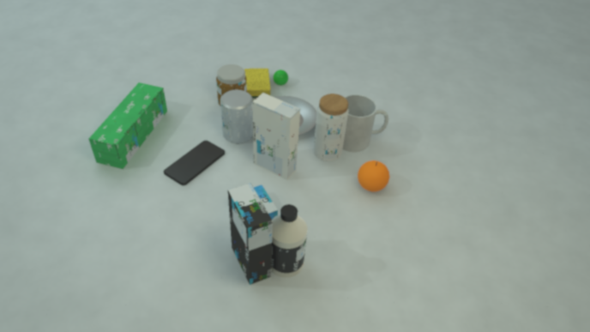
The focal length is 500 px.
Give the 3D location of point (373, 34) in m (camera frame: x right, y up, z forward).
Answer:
(0.250, 0.418, 1.602)

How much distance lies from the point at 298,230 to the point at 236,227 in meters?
0.113

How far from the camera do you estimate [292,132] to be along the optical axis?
1035 mm

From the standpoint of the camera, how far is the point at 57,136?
1.186 meters

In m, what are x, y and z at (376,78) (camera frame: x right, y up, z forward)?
(0.233, 0.249, 1.427)

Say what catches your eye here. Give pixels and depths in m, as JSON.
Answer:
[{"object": "box", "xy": [129, 125], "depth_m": 1.115}, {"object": "sponge", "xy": [257, 81], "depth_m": 1.339}, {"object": "phone", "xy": [194, 162], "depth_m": 1.134}, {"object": "jar", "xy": [330, 127], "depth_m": 1.091}]

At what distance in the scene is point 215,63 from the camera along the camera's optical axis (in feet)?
4.741

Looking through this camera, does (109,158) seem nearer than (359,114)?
Yes

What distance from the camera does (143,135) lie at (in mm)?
1179

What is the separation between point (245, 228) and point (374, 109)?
0.500 meters

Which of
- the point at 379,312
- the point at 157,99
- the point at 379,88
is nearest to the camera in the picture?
the point at 379,312

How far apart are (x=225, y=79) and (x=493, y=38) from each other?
92.1 cm

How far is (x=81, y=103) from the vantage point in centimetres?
128.2

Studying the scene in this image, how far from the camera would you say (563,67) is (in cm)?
151.5

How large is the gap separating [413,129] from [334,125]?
0.284 metres

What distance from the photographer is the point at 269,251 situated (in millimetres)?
875

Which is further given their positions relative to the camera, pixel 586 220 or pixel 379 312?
pixel 586 220

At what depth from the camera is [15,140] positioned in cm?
117.0
